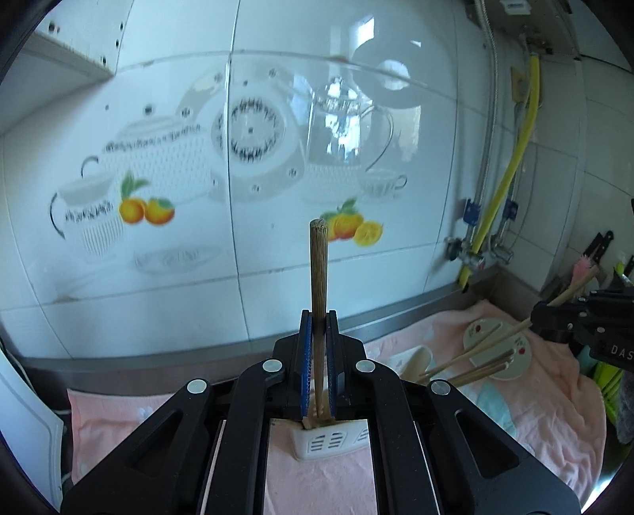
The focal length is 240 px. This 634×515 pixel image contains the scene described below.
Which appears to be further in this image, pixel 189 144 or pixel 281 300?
pixel 281 300

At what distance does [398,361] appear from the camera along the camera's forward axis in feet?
0.941

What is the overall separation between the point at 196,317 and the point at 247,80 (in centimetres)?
28.1

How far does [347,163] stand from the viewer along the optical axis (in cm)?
26.8

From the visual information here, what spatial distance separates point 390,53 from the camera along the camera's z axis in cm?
21.7

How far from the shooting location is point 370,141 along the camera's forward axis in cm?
26.6

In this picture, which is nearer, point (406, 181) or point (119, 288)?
point (119, 288)

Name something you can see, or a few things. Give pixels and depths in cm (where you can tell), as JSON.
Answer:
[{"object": "white utensil holder", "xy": [333, 442], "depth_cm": 22.8}, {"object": "wooden chopstick", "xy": [317, 277]}, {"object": "pink towel", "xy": [554, 415]}]

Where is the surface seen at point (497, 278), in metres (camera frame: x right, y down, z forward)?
(0.489, 0.062, 0.541)

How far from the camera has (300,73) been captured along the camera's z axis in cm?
20.0

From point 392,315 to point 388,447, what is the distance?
374 mm

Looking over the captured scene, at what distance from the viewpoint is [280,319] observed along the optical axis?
0.334 m

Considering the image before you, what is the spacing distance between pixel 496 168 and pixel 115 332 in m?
0.722

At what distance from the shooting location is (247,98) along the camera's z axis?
19.4 cm

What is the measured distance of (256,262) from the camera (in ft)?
0.919

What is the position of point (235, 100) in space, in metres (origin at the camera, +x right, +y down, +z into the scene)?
(-0.081, -0.150, 0.191)

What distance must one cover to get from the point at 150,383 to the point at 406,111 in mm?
522

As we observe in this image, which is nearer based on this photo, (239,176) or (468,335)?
(239,176)
